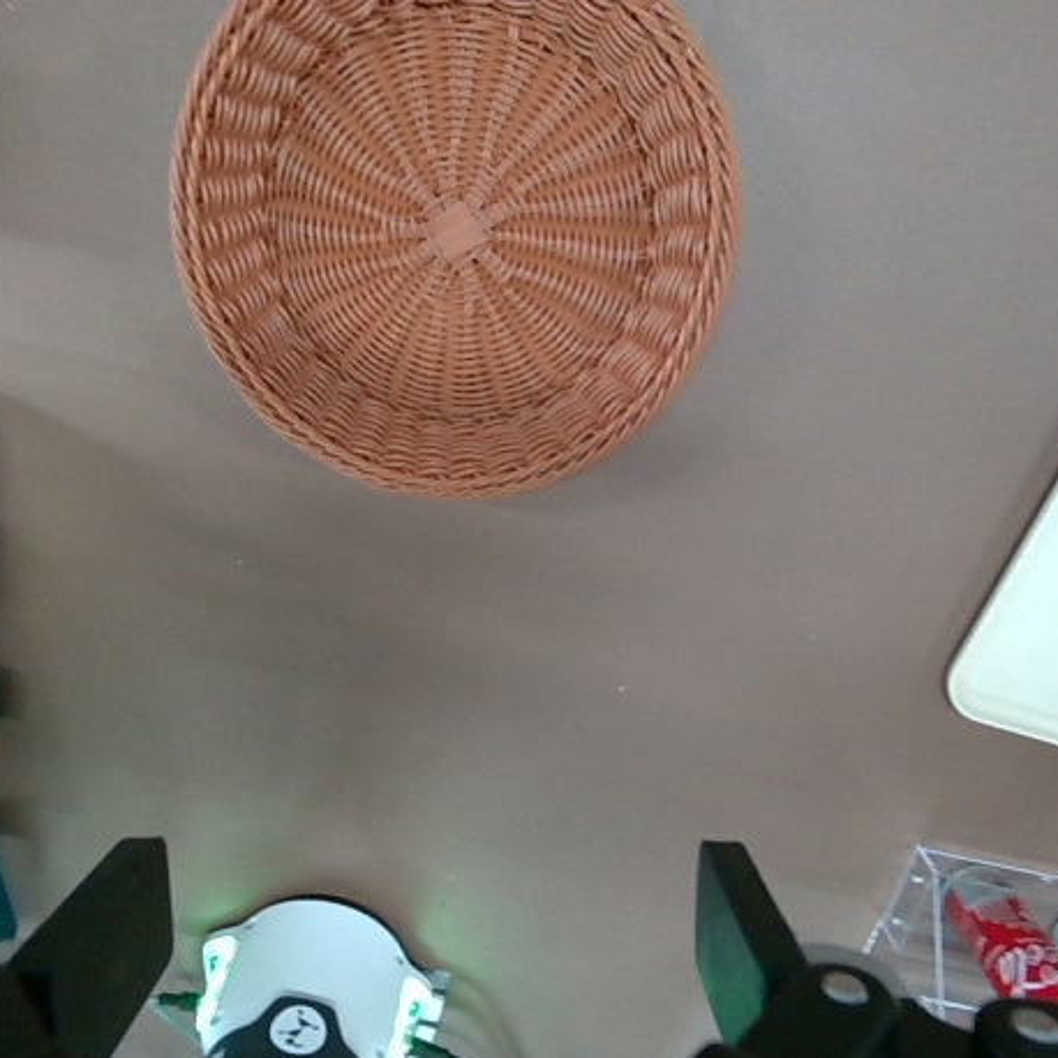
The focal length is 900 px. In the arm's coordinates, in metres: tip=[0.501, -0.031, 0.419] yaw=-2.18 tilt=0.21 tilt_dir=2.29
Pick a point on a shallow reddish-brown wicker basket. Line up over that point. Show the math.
Shallow reddish-brown wicker basket: at (458, 209)
Where the gripper would land: (516, 410)
Gap right in the image ≈ -0.032 m
Gap up in the image ≈ 0.113 m
Image right, in the arm's axes = (cos(yaw), sin(yaw)) = (cos(-2.18), sin(-2.18)) = (-0.572, -0.820)
Image up, in the arm's axes = (-sin(yaw), cos(yaw)) = (0.820, -0.572)
Move = gap right · image right + gap up · image up = -0.032 · (-0.572, -0.820) + 0.113 · (0.820, -0.572) = (0.111, -0.038) m
New position = tip + move = (0.501, -0.031) + (0.111, -0.038) = (0.612, -0.069) m
Distance to move = √(0.111² + (-0.038)²) = 0.117 m
Lined up before moving (within 0.02 m)? 0.117 ≥ 0.02, so no
